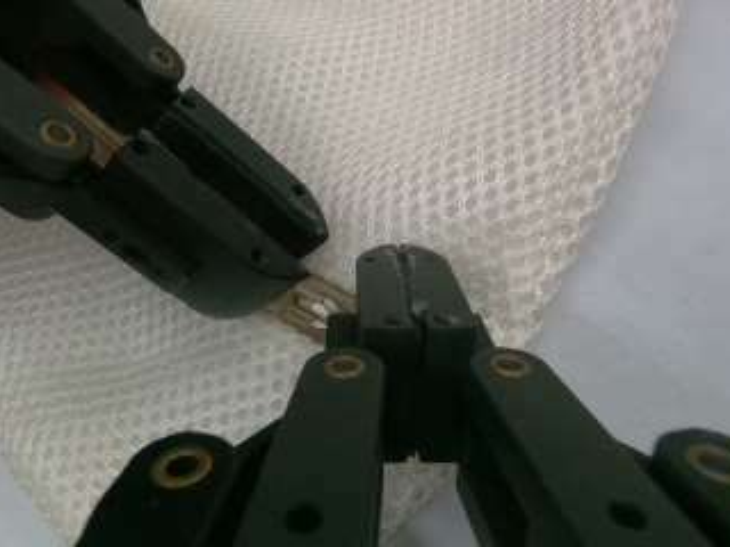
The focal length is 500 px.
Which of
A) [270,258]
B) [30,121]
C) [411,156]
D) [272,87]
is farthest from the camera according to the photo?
[272,87]

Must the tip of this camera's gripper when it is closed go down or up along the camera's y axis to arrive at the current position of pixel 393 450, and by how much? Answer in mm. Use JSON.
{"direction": "down", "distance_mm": 20}

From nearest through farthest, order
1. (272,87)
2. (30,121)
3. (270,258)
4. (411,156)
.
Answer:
(30,121)
(270,258)
(411,156)
(272,87)

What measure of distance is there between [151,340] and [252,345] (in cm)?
3.4

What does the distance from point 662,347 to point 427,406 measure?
0.058m

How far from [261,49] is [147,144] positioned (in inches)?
3.15

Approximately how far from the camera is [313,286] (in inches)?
4.30

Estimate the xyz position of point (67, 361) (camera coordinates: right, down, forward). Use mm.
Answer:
(-76, 23, 127)

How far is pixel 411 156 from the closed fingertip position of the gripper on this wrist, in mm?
38

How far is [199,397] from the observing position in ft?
0.328

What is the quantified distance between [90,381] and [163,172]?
0.066m

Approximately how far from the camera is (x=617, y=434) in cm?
9.6

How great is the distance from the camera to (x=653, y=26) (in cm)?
11.2

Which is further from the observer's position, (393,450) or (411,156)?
(411,156)

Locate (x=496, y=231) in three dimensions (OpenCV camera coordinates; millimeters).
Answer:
(26, -8, 97)

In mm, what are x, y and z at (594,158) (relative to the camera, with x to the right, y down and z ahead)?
(50, -25, 108)

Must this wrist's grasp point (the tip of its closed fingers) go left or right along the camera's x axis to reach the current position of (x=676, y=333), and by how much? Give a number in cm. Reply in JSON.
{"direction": "right", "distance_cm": 5.4}

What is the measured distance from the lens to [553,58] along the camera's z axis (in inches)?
4.80

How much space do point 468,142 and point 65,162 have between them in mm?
85

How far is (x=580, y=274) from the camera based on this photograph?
11.0 cm

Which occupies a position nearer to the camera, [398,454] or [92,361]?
[398,454]

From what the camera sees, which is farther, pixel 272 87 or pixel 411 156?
pixel 272 87

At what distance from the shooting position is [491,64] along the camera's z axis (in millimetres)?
131

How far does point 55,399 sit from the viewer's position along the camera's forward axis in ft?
0.401

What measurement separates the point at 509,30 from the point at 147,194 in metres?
0.106

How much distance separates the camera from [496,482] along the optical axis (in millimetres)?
64

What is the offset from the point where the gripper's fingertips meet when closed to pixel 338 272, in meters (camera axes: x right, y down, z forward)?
(-0.016, -0.007, 0.000)
